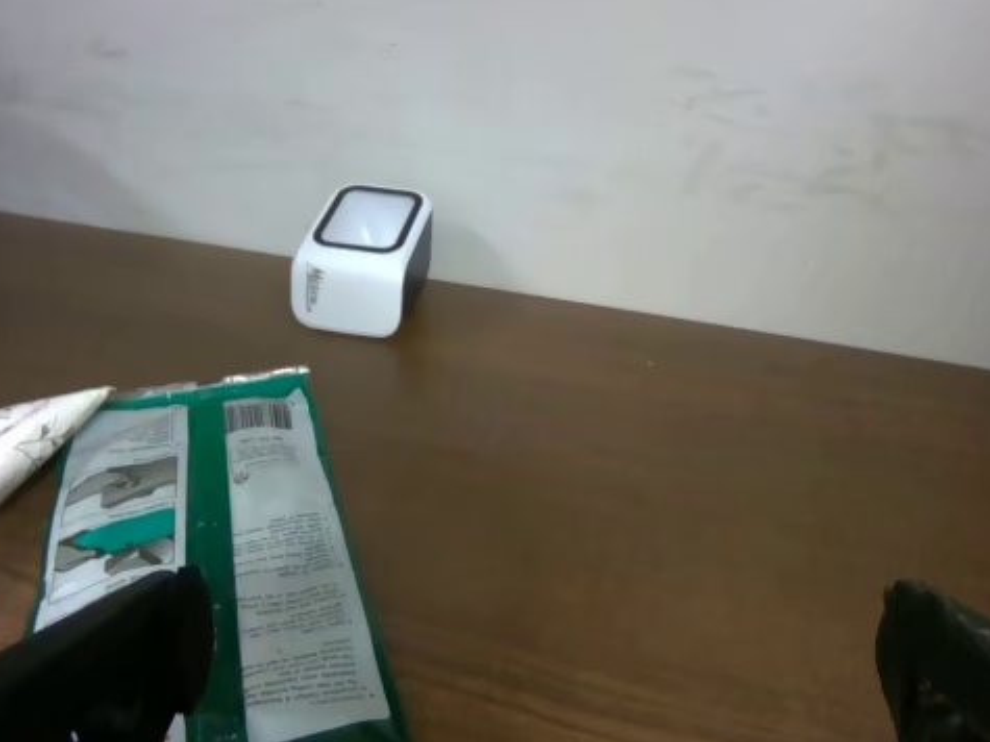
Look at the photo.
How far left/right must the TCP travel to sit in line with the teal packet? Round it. Left: 18 cm
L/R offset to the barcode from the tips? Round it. Left: 16 cm
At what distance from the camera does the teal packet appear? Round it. 36 cm
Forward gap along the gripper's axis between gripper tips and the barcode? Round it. 30 cm
